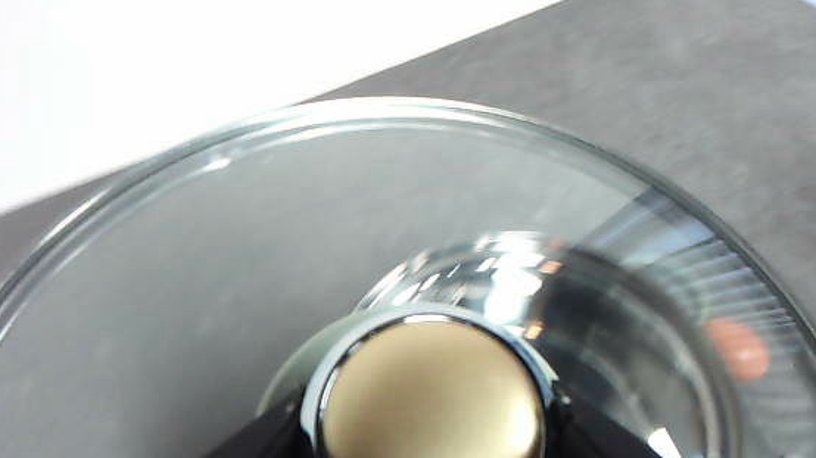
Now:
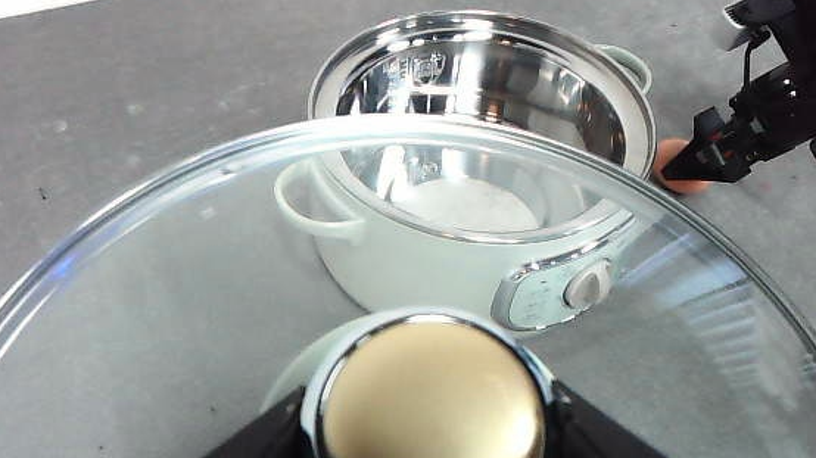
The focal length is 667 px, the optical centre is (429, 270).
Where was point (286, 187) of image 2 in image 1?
out of view
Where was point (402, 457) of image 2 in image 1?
moved
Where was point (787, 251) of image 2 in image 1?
out of view
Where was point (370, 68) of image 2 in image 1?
hidden
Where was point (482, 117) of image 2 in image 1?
hidden
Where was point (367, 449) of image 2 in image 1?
moved
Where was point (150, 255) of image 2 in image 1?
out of view
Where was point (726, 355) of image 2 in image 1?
out of view
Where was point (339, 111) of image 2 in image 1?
hidden
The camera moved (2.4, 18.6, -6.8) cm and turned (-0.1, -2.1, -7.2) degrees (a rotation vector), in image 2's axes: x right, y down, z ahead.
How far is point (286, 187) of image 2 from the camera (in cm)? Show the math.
In image 1: out of view, so can't triangulate
Estimated depth ≈ 43.5 cm
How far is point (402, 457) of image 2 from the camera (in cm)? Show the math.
In image 1: it moved, so can't triangulate
Estimated depth ≈ 10.2 cm
